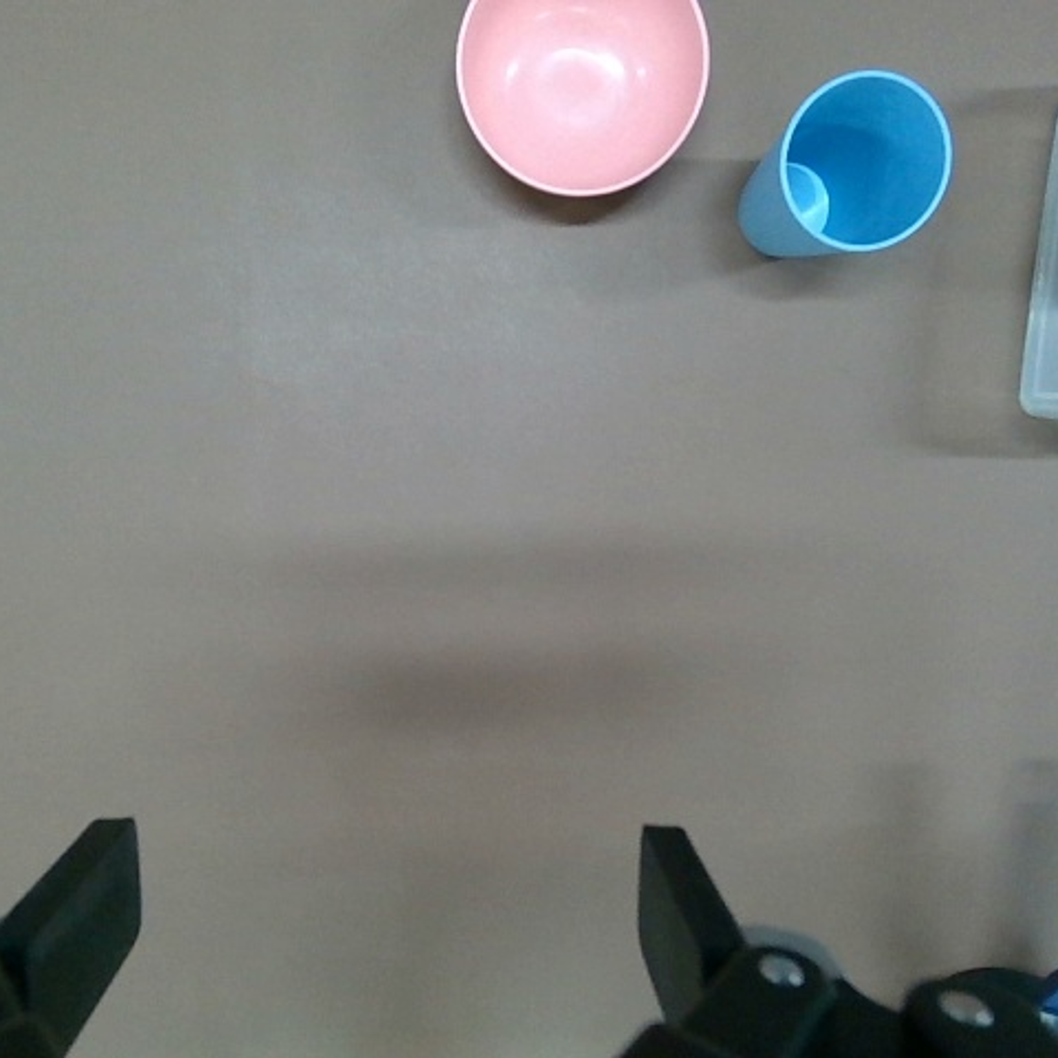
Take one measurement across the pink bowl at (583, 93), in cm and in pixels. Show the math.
True size: about 13.0 cm
Opposite edges: (461, 98), (702, 98)
Apparent size = 702 - 461 = 241 px
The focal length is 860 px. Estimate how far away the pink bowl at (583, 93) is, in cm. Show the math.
Distance = focal length * true size / apparent size = 860 * 13.0 / 241 = 46.4 cm
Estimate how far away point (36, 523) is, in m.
0.545
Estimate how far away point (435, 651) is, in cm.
55.7
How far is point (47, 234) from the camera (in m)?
0.517
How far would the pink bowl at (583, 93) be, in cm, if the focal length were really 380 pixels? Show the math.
Distance = focal length * true size / apparent size = 380 * 13.0 / 241 = 20.5 cm
